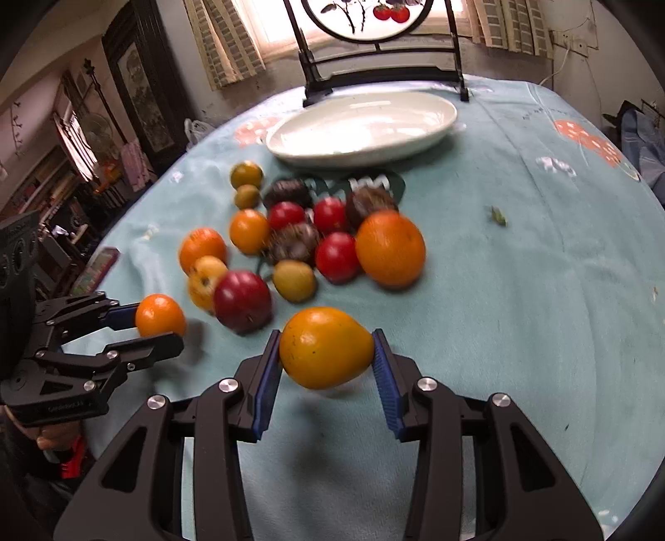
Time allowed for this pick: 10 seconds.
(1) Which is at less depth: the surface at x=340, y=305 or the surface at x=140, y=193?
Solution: surface at x=340, y=305
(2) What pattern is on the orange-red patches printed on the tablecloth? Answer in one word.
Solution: Dots
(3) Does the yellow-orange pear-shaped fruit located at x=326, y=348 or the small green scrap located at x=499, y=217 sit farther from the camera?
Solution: small green scrap
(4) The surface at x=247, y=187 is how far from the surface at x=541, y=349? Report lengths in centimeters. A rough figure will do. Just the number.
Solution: 29
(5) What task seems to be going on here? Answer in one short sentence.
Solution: Grippers are picking up fruit from a table, perhaps to put it on the plate.
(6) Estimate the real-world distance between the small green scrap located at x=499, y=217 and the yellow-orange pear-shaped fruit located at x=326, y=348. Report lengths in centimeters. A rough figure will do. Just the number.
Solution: 17
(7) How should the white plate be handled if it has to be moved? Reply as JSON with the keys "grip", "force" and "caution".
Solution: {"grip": "by the rim", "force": "gentle but firm", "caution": "keep it level and avoid knocking the stand behind it"}
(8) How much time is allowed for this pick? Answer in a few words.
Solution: 10 seconds
